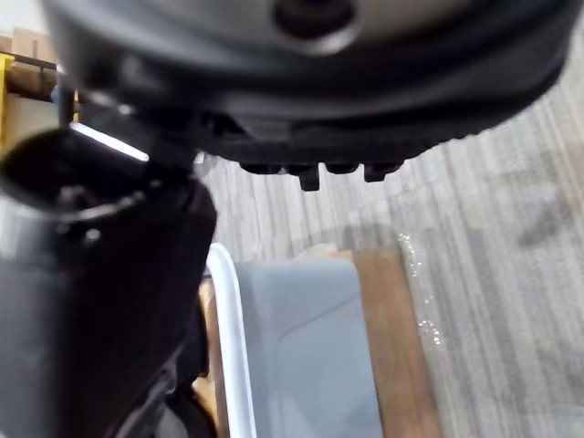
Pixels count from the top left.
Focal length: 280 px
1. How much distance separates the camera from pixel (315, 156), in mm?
72
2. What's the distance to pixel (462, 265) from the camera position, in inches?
24.3
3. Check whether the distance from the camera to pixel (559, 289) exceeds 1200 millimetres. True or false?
false
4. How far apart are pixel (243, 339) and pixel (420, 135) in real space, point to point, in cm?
38.6
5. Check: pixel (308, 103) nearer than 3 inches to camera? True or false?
true
